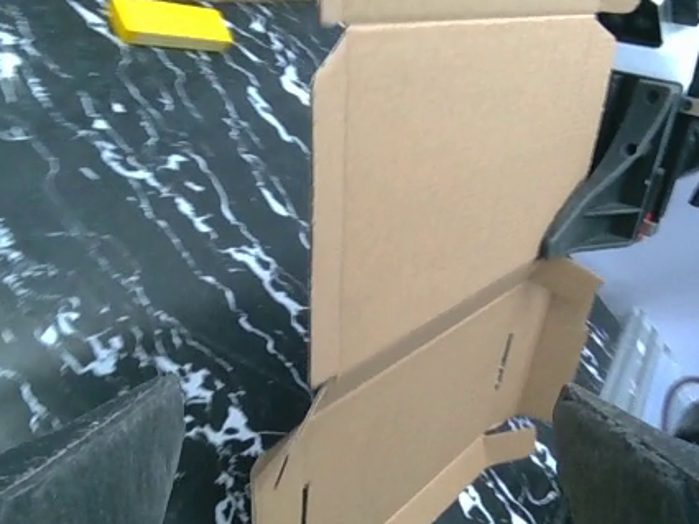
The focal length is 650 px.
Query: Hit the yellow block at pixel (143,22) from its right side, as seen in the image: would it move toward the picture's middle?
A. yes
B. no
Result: B
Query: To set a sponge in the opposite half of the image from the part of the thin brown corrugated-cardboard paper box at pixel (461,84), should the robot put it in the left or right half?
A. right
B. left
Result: B
